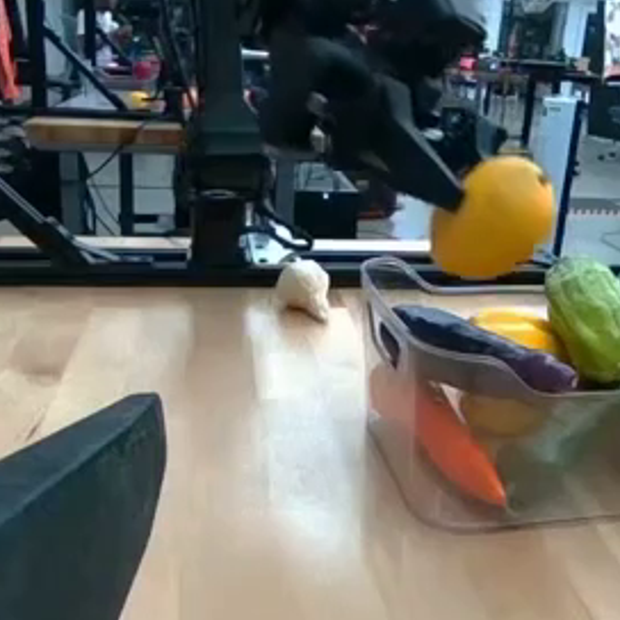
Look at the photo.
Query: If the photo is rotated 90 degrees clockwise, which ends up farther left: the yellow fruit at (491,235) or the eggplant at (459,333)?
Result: The eggplant
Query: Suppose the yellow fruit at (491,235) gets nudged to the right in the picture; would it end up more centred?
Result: No
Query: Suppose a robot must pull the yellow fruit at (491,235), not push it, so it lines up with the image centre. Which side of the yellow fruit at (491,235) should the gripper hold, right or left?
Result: Left
